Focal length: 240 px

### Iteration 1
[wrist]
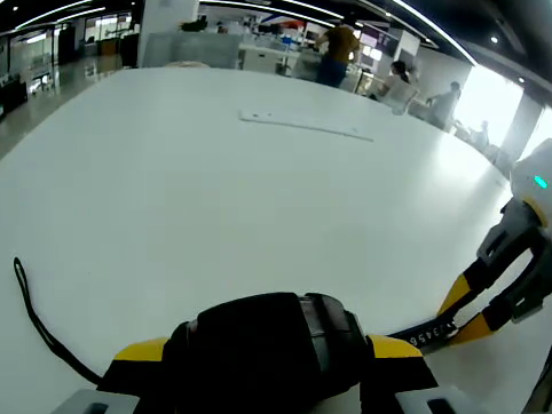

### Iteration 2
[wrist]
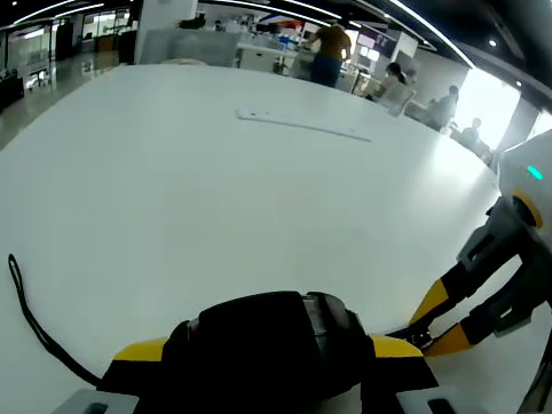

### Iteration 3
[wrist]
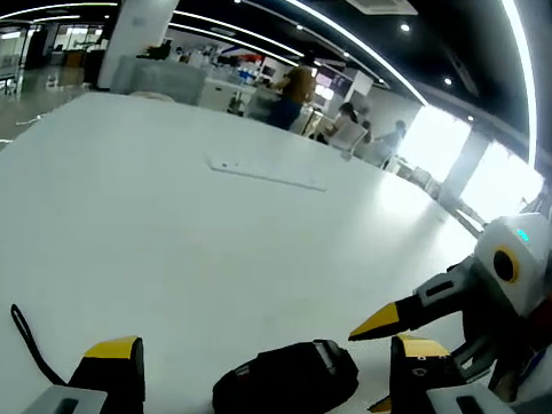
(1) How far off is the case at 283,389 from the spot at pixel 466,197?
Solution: 5.418 m
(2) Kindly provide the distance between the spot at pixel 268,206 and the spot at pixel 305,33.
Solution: 6.188 m
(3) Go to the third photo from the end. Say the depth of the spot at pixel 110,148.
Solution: 0.272 m
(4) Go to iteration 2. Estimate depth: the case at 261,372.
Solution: 0.058 m
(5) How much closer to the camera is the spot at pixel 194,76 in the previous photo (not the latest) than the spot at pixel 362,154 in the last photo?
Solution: 3.107 m
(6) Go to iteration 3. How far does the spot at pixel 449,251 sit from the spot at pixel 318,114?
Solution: 3.430 m
